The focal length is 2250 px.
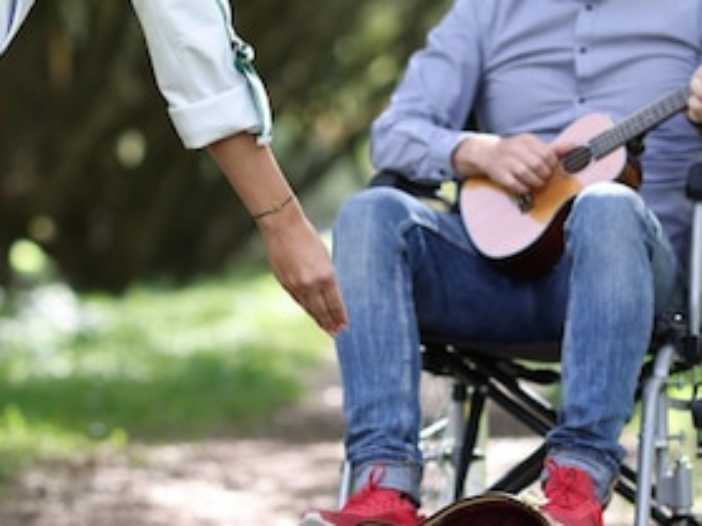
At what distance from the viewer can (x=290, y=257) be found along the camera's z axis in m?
2.86

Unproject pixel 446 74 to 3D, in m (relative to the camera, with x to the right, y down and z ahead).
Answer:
(0.19, -0.38, 4.51)

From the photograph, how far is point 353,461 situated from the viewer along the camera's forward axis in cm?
364

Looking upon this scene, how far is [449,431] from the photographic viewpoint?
4641 mm

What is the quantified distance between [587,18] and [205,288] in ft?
62.3

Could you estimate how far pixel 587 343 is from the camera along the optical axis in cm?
368

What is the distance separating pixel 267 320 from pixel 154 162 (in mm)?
5994

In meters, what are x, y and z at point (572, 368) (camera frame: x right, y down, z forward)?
(0.36, 0.17, 3.68)

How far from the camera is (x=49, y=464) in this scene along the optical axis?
7017 millimetres

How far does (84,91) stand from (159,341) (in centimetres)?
423

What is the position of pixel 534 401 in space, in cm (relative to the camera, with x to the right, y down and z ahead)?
(34, 26, 422)

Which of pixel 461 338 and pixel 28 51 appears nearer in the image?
pixel 461 338

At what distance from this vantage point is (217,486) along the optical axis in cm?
680

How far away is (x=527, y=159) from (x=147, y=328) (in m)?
11.0

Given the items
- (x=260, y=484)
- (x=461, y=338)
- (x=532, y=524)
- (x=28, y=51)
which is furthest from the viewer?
(x=28, y=51)

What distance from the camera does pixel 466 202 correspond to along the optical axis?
419cm

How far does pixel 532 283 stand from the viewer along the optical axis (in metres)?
4.11

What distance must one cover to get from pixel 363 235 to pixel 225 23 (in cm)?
108

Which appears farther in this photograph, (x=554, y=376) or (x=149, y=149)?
(x=149, y=149)

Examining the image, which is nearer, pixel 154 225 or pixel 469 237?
pixel 469 237

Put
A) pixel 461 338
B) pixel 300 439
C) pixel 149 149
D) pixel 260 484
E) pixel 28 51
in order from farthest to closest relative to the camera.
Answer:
pixel 149 149 → pixel 28 51 → pixel 300 439 → pixel 260 484 → pixel 461 338

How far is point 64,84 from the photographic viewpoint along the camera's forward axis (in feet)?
54.3

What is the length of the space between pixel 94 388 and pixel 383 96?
12.8 meters
